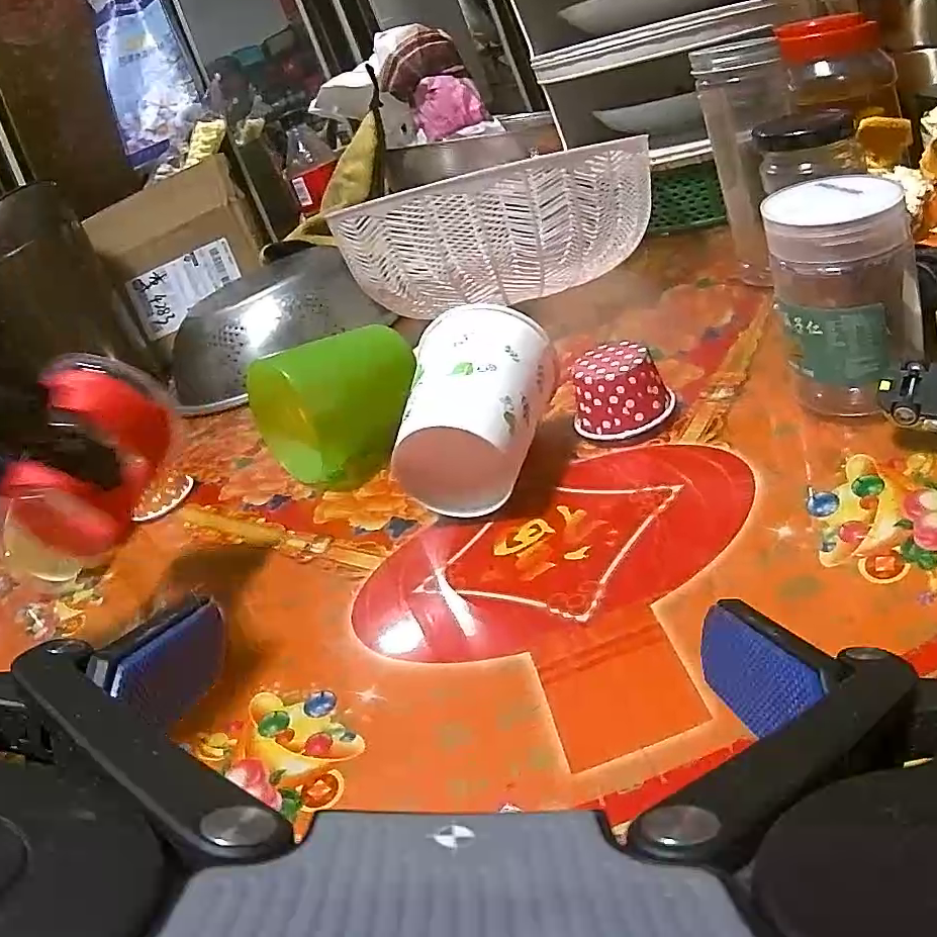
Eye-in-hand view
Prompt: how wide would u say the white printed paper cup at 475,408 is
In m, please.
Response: 0.055

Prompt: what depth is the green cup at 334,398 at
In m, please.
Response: 0.379

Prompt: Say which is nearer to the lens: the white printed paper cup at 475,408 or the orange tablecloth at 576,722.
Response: orange tablecloth

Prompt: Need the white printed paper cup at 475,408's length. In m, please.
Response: 0.097

